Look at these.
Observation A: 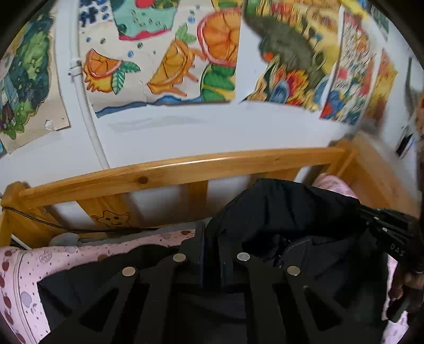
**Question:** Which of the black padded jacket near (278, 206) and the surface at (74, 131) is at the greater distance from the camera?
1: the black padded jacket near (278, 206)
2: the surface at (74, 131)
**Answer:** 2

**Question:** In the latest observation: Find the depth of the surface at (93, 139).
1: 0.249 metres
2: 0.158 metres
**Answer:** 1

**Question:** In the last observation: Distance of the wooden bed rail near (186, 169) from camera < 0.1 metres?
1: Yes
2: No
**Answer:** 2

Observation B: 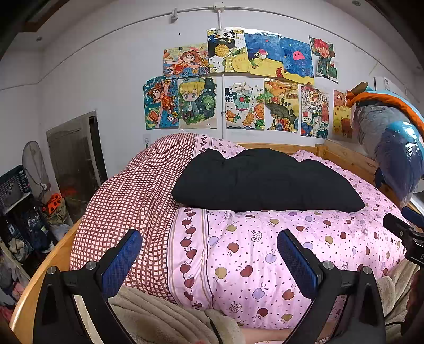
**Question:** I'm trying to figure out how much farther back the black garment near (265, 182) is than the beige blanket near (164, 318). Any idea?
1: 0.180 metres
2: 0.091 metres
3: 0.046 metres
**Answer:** 1

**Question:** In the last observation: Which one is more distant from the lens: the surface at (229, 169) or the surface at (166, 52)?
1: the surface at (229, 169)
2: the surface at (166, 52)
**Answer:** 2

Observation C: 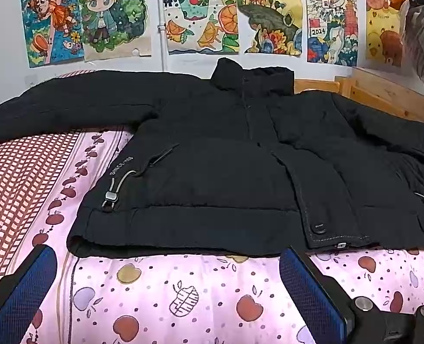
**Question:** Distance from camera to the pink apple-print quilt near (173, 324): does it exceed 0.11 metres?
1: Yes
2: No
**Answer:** 1

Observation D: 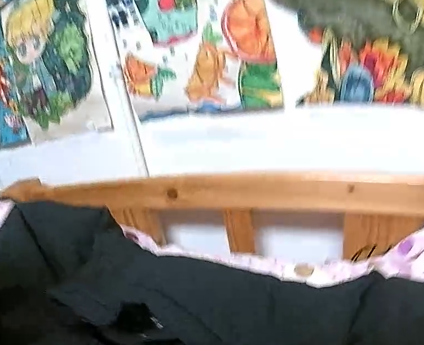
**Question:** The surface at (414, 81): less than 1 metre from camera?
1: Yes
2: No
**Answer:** 1

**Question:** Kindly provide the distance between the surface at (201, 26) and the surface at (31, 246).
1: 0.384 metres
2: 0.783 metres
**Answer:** 1

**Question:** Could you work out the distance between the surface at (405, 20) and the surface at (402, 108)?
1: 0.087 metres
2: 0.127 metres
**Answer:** 2

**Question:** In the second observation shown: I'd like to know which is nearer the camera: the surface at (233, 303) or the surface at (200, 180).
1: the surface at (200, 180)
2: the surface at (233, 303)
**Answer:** 2

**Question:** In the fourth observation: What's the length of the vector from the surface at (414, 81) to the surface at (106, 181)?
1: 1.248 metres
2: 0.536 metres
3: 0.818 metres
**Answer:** 2

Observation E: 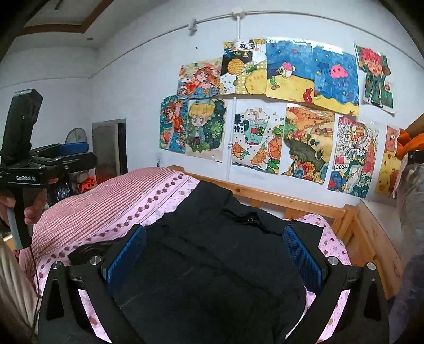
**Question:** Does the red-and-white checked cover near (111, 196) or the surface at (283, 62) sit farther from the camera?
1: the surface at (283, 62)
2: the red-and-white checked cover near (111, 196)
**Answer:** 1

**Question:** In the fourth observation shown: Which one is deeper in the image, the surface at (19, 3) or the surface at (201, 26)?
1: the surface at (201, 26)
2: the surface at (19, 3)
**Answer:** 2

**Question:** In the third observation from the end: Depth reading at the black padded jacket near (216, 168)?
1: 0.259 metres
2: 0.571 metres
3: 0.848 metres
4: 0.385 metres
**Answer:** 1

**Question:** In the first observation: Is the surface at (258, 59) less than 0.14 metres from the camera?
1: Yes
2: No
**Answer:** 2

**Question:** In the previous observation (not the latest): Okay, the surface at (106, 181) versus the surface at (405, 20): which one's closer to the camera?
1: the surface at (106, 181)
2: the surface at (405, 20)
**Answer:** 2

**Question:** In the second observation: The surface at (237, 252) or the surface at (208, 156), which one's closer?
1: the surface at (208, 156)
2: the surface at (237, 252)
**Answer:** 2

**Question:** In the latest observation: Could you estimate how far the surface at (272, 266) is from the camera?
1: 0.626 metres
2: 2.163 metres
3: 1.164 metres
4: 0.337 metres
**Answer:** 4

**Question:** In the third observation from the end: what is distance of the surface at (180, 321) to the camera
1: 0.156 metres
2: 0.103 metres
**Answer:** 1

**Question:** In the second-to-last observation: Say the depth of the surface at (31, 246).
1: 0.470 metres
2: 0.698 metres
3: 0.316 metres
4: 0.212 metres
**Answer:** 3

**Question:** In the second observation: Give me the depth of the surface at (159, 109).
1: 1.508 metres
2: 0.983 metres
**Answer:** 2

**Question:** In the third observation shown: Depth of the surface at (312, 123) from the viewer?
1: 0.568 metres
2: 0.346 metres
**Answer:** 1

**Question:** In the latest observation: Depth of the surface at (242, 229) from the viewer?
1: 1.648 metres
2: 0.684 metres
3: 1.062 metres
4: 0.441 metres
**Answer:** 4

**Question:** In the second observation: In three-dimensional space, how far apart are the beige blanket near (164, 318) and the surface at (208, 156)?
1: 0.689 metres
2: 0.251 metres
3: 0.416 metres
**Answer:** 3

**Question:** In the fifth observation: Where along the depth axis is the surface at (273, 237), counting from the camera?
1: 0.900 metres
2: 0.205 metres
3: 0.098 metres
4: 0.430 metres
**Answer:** 4

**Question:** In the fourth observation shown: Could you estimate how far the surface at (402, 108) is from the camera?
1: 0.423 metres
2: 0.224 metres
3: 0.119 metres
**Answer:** 1

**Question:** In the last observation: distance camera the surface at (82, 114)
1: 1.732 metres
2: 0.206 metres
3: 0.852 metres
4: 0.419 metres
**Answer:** 1

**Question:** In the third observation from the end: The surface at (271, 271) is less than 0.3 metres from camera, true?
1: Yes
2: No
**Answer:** 1

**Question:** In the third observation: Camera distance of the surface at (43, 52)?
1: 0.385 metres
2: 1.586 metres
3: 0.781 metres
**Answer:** 3

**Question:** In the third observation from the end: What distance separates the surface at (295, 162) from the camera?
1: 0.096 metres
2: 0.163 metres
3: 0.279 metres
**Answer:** 3

